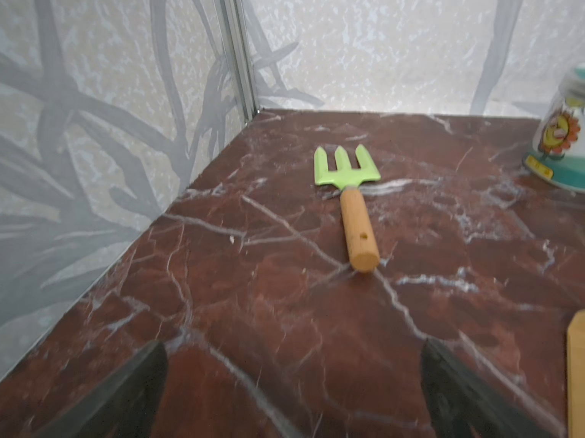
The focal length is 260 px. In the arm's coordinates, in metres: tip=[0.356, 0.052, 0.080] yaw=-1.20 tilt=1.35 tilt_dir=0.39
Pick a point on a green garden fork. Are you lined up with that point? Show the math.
Green garden fork: at (347, 177)
Where the gripper would land if lowered vertically: (304, 415)
Gap right in the image: about 0.056 m
Gap up in the image: about 0.193 m
Image right, in the arm's axes = (cos(yaw), sin(yaw)) = (cos(-1.20), sin(-1.20)) = (0.362, -0.932)
Image up, in the arm's axes = (-sin(yaw), cos(yaw)) = (0.932, 0.362)
Move = gap right * image right + gap up * image up = 0.056 * (0.362, -0.932) + 0.193 * (0.932, 0.362) = (0.200, 0.018) m
Target = tip + move = (0.356, 0.052) + (0.200, 0.018) = (0.556, 0.070) m
Length of the move = sqrt(0.200^2 + 0.018^2) = 0.201 m
Lined up (within 0.02 m)? 0.201 >= 0.02, so no
